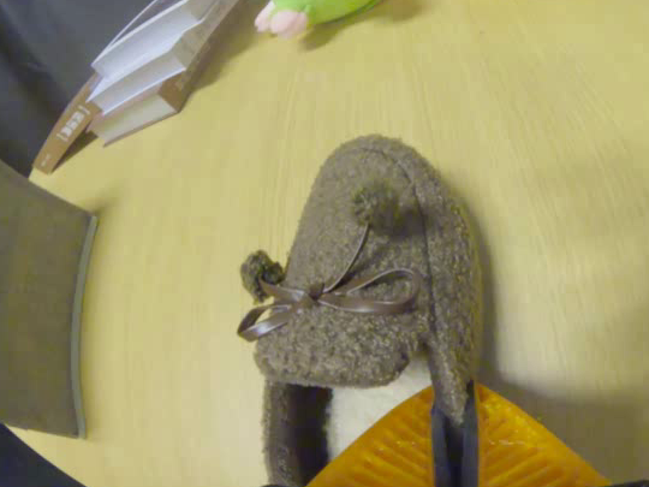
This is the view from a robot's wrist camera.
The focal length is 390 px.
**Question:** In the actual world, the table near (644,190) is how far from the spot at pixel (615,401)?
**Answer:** 0.140 m.

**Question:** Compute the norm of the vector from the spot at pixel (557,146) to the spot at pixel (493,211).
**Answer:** 0.067 m.

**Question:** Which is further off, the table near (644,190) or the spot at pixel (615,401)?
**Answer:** The table near (644,190).

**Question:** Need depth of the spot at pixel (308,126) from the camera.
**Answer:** 0.314 m.

